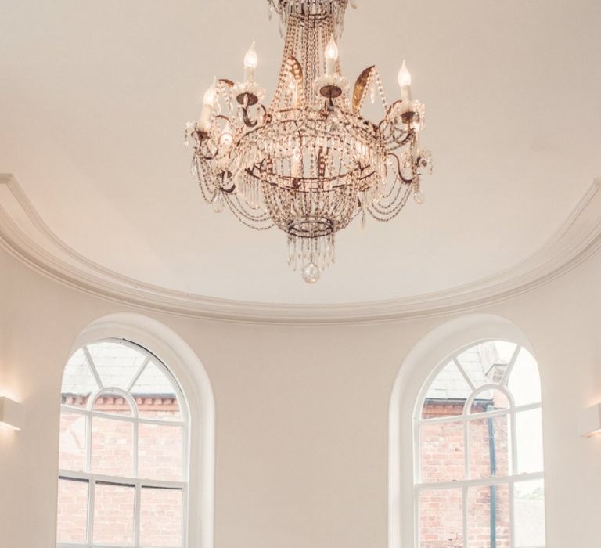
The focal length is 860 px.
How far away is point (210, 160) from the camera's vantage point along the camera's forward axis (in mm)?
2787

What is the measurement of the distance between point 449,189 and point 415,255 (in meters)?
1.08

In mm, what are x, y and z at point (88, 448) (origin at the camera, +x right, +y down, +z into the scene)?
(-1509, 1246, 6105)

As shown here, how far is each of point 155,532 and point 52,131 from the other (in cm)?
361

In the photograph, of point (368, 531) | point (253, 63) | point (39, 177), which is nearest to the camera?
point (253, 63)

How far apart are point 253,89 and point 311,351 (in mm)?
4323

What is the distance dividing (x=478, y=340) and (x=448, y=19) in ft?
12.6

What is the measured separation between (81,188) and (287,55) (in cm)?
190

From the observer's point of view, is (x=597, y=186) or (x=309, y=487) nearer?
(x=597, y=186)

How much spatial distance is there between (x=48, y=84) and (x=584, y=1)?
1.99 meters

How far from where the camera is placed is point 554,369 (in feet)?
17.6

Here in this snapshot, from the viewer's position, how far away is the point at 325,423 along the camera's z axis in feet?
21.3

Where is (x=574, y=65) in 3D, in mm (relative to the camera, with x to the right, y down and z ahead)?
(1022, -777, 3193)

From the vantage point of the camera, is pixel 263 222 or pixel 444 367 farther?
pixel 444 367

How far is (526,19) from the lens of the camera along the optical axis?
2924 millimetres

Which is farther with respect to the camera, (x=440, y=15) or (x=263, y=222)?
(x=263, y=222)

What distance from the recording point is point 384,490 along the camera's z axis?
6.29 meters

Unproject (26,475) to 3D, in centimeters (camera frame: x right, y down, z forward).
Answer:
(-159, 117, 497)

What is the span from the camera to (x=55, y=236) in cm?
498

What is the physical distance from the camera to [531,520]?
227 inches

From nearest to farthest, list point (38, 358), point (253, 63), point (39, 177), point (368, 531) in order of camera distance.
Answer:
1. point (253, 63)
2. point (39, 177)
3. point (38, 358)
4. point (368, 531)

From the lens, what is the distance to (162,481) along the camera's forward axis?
6.43m

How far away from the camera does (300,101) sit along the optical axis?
9.01 ft
